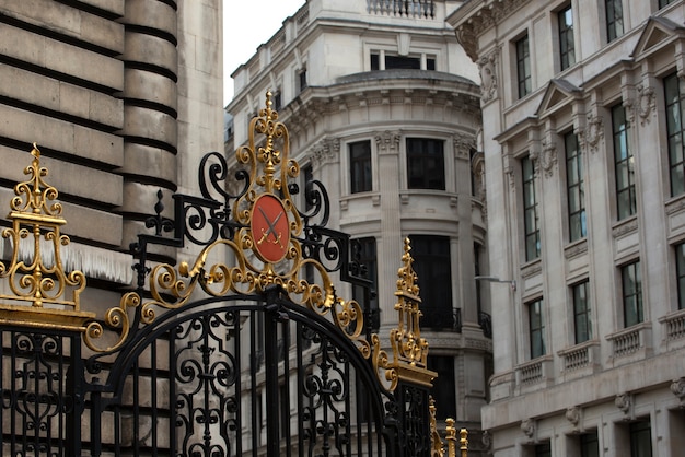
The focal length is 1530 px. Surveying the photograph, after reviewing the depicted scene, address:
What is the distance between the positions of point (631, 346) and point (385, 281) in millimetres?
16146

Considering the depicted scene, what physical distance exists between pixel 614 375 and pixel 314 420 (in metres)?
26.1

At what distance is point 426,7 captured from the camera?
59.1 m

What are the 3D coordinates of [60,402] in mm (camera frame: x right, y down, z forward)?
(-2248, 1392, 12188)

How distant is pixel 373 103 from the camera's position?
55438 mm

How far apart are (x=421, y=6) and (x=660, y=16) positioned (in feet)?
70.2

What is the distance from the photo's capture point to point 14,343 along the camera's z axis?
1187cm

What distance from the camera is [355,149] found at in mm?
56406

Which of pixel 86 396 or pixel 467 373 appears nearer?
pixel 86 396

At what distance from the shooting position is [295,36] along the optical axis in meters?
59.3

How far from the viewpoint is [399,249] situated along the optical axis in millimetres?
53969

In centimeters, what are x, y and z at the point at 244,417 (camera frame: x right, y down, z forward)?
(-353, 681, 5512)

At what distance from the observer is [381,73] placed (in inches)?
2186

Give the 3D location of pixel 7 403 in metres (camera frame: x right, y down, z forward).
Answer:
(-3.21, 1.68, 14.63)

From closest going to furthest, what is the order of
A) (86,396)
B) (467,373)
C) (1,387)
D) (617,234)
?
(1,387) → (86,396) → (617,234) → (467,373)

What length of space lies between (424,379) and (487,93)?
3214 centimetres

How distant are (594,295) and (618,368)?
2.34 metres

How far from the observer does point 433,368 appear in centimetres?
5356

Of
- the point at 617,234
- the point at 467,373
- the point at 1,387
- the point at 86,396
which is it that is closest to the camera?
the point at 1,387

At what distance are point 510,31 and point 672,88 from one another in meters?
8.68

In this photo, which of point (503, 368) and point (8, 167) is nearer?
point (8, 167)

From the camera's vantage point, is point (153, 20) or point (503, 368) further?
point (503, 368)

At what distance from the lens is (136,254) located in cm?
1506
